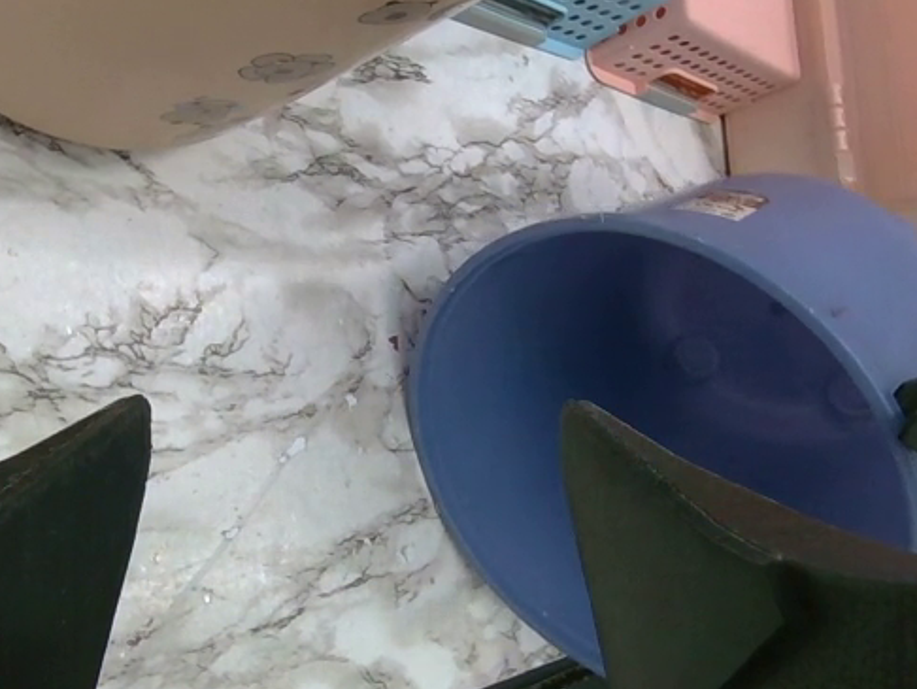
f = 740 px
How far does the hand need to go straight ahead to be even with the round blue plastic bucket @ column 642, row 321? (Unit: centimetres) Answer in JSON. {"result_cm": 20.9}
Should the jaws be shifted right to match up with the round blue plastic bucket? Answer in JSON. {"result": true}
